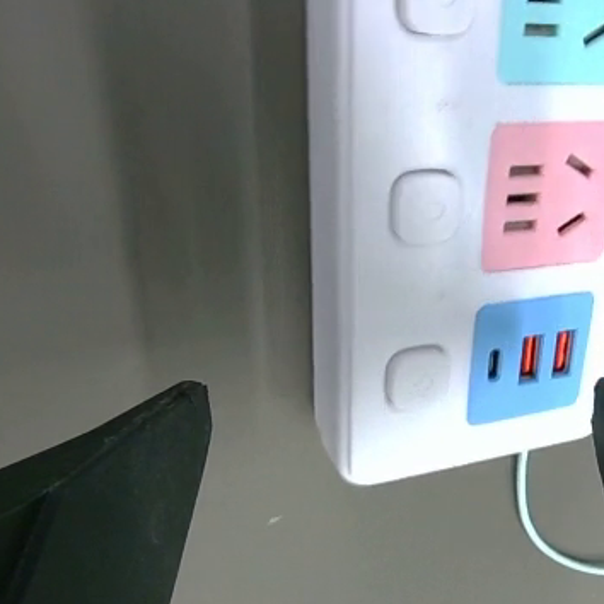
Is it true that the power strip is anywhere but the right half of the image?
No
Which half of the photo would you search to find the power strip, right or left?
Right
